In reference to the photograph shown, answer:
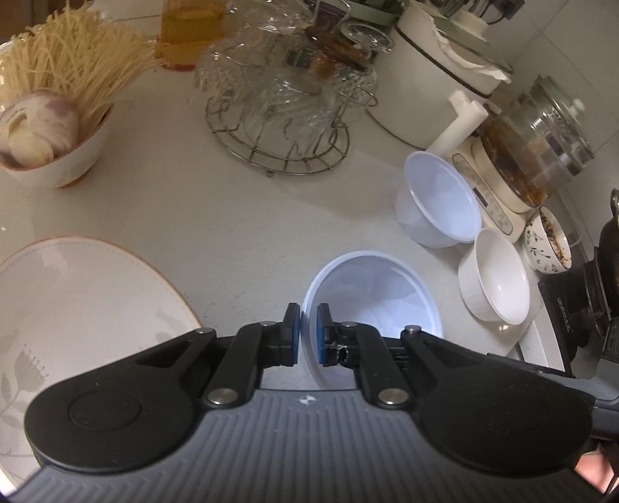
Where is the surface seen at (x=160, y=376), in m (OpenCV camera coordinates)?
(-0.038, 0.034, 0.061)

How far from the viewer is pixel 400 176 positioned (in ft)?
1.134

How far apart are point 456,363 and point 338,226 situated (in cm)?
20.6

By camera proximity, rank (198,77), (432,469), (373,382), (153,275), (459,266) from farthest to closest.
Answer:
(459,266), (198,77), (153,275), (373,382), (432,469)

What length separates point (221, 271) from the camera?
215 millimetres

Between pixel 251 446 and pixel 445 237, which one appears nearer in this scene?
pixel 251 446

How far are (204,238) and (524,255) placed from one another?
481mm

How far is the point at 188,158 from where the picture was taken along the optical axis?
24.8cm

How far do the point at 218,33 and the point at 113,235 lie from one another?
0.940ft

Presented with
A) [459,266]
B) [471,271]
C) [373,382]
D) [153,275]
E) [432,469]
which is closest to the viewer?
[432,469]

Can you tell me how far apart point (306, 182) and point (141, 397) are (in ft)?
0.834

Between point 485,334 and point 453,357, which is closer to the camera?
point 453,357

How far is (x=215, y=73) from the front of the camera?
0.199m

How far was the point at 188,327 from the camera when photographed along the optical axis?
0.142 metres

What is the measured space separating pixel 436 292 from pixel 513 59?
2.978ft

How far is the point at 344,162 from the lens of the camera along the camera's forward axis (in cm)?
31.9

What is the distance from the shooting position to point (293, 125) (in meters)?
0.219

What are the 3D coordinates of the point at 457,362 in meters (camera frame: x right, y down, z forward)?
(0.046, 0.037, 0.077)

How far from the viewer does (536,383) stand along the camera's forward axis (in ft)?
0.169

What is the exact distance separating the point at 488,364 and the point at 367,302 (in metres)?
0.146

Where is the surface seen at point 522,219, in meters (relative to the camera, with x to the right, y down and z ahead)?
(0.345, -0.038, 0.376)

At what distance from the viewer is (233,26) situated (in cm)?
17.7

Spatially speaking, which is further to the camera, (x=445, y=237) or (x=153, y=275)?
(x=445, y=237)
